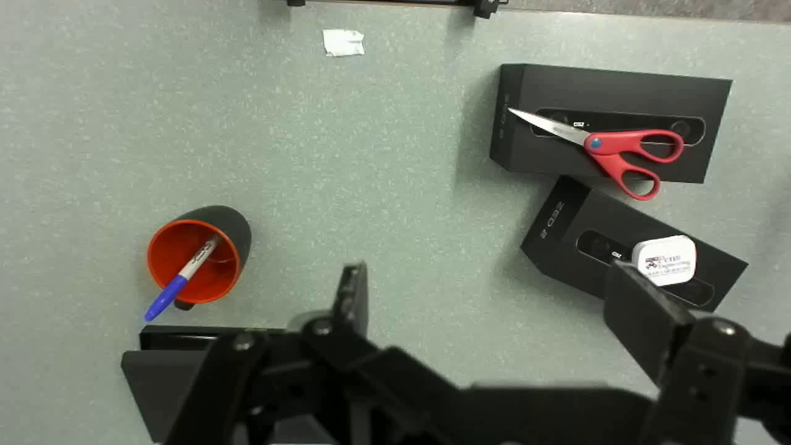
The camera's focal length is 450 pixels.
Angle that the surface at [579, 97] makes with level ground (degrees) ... 2°
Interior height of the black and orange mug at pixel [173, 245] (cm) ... 7.3 cm
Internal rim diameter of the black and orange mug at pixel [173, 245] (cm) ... 8.4 cm
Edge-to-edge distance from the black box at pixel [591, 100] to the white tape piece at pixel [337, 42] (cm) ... 14.3 cm
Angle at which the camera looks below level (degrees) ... 72°
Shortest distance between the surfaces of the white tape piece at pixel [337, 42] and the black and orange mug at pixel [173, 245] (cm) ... 19.1 cm
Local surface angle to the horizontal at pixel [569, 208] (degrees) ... 86°
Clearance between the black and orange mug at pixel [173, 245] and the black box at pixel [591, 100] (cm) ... 27.0 cm
